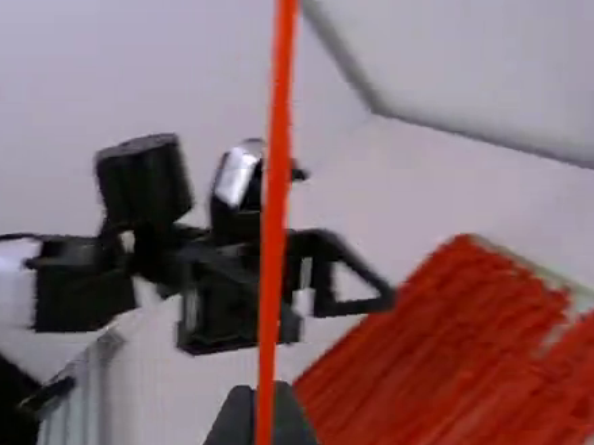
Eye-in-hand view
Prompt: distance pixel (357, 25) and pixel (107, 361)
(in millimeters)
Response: 704

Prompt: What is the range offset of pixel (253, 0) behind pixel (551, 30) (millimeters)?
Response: 354

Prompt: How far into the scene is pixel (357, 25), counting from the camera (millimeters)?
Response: 834

